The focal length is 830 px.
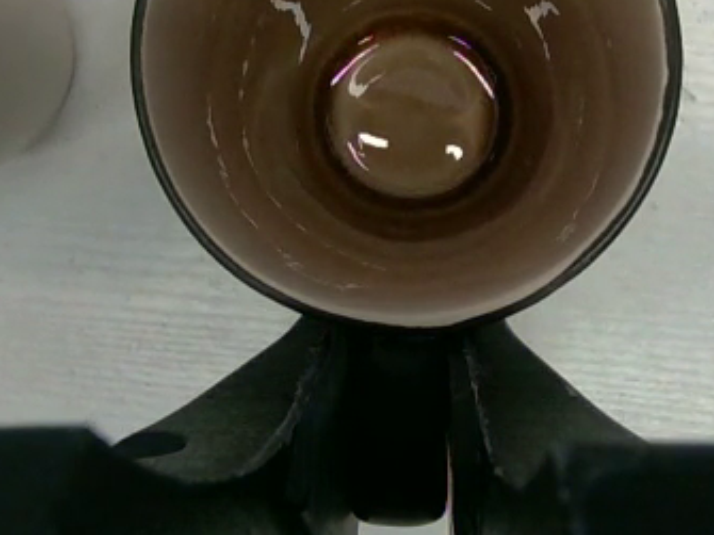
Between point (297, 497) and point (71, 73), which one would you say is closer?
point (297, 497)

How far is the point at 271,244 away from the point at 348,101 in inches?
2.00

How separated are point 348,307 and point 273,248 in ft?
0.048

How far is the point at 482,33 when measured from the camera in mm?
148

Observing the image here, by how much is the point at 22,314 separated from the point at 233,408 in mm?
138

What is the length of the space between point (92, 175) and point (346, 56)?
0.264 feet

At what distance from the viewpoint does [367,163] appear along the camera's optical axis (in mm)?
156

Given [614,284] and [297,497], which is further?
[614,284]

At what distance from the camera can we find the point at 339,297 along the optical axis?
110 mm

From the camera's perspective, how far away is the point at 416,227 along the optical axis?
0.152 metres

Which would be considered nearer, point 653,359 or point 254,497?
point 254,497

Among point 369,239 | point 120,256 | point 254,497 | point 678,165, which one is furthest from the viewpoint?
point 120,256

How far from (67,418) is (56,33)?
0.094 meters

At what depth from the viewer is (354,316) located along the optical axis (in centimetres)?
10.4

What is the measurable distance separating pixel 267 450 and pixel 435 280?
0.050m

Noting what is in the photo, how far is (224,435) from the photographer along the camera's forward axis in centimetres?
8.3

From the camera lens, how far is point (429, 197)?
156 millimetres

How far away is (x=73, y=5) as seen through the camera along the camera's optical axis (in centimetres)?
19.7

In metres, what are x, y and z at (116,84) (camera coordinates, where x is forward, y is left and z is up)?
(0.199, 0.056, 0.043)

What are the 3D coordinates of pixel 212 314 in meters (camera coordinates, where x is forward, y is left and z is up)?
(0.206, 0.034, -0.011)

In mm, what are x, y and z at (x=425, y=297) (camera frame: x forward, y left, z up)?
(114, -9, -4)

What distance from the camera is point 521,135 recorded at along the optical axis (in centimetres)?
14.6

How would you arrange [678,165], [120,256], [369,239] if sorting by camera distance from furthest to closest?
1. [120,256]
2. [678,165]
3. [369,239]
